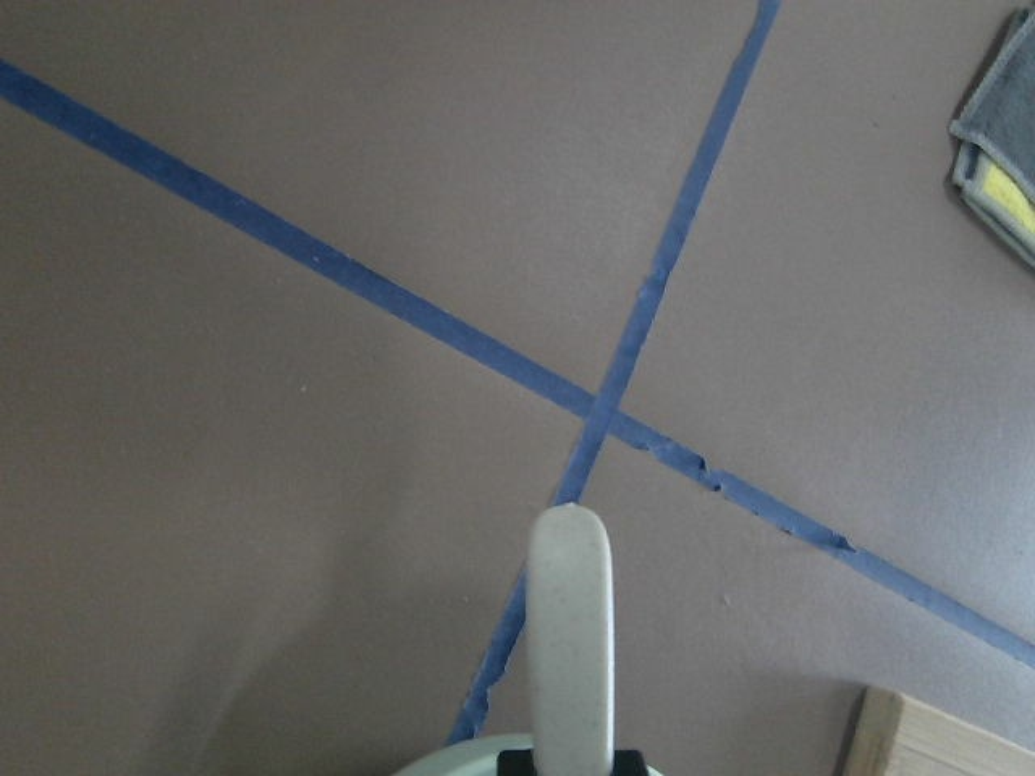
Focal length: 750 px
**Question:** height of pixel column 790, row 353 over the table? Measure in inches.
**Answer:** 0.0 in.

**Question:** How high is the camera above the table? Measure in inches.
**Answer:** 9.5 in.

